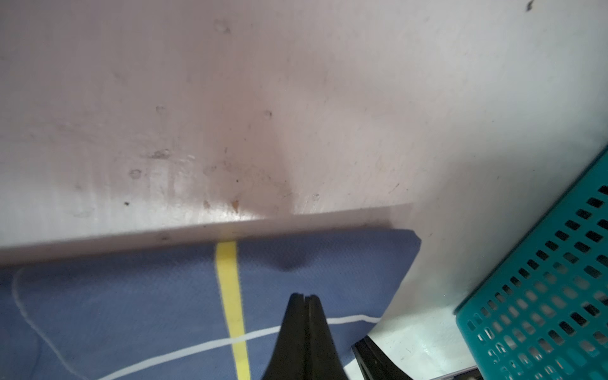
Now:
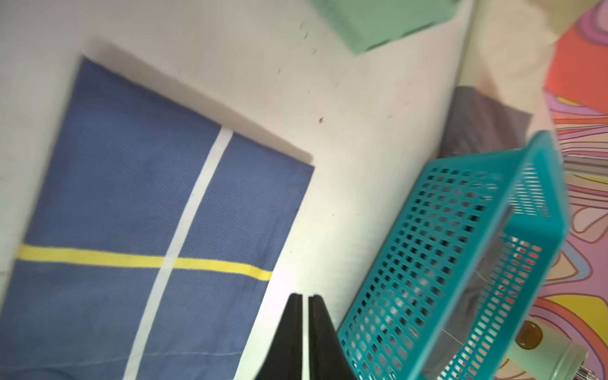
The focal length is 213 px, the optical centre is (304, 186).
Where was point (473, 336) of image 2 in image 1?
out of view
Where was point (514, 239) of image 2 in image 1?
out of view
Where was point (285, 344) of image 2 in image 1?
on the gripper
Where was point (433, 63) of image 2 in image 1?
out of view
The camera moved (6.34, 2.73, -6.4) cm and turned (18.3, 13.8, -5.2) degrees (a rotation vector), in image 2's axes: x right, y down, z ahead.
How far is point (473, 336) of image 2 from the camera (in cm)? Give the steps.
Same point in image 1: out of view, so can't triangulate
Depth ≈ 33.9 cm
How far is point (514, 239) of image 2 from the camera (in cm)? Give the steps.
Same point in image 1: out of view, so can't triangulate
Depth ≈ 35.2 cm
